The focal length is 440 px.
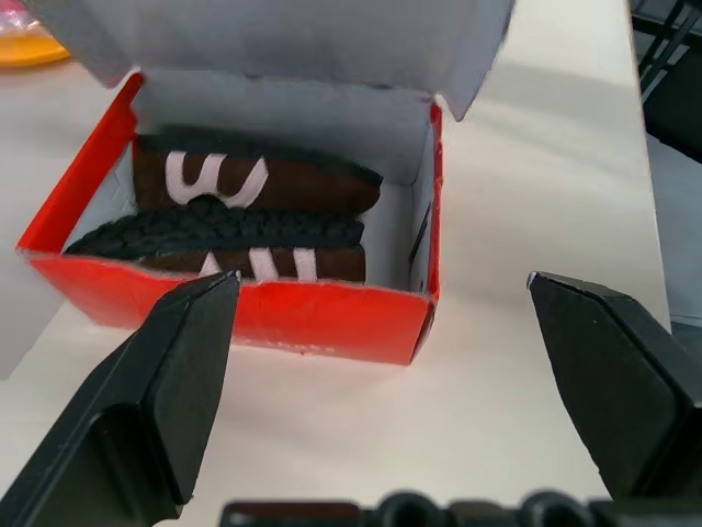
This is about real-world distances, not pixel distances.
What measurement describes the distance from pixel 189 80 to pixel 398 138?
0.452 ft

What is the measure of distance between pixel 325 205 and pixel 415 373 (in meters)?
0.11

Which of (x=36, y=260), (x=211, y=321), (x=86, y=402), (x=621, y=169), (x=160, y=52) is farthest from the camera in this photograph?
(x=621, y=169)

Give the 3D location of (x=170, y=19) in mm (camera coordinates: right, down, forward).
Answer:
(-97, -131, 229)

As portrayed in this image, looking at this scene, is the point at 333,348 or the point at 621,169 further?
the point at 621,169

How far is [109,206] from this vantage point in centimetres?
25.3

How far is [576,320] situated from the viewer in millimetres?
84

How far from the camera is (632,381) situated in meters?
0.07

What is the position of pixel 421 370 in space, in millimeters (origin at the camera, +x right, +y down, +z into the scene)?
(40, 61, 246)

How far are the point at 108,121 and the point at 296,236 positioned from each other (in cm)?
12.9

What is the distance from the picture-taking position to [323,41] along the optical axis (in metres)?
0.23

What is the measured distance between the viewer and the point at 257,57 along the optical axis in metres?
0.25

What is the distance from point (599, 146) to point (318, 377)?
0.992 ft

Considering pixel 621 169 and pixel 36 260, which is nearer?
pixel 36 260

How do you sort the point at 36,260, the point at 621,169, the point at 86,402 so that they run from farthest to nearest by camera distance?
the point at 621,169
the point at 36,260
the point at 86,402

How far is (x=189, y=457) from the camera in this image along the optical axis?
70 millimetres

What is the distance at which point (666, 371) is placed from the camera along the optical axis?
62 millimetres

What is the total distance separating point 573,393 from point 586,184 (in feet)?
0.98

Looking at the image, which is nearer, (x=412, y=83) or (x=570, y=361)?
(x=570, y=361)

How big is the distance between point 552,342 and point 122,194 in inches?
10.04

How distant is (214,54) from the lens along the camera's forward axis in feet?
0.83

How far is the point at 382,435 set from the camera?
0.744 ft

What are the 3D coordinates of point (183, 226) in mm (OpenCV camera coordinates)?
(-93, -21, 240)
